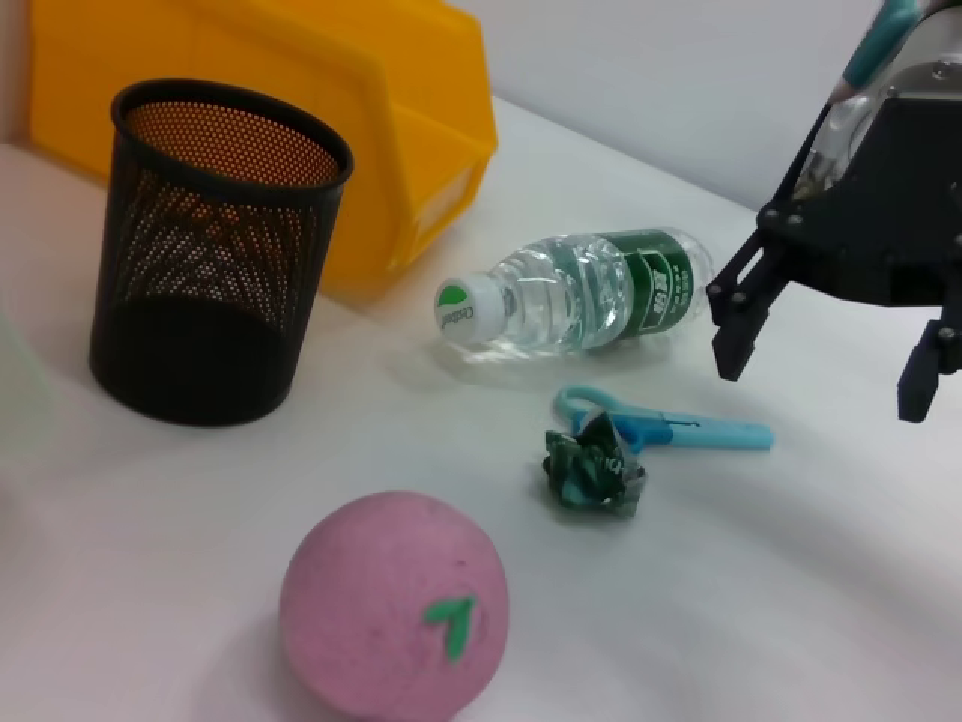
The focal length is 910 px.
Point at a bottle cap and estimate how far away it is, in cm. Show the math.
Location: (469, 304)
Opposite edges: (464, 277), (475, 344)
Apparent span = √((475 − 464)² + (344 − 277)²) = 68 px
Physical span ≈ 3.1 cm
Distance = focal length × physical span / apparent span = 910 × 3.1 / 68 = 41.5 cm
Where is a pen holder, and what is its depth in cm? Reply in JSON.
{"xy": [229, 179], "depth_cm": 29.0}
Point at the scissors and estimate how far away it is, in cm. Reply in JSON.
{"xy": [642, 427], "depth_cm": 42.7}
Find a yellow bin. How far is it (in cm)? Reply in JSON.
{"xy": [406, 75], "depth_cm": 51.7}
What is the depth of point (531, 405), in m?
0.432
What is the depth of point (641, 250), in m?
0.476
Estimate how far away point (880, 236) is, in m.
0.332
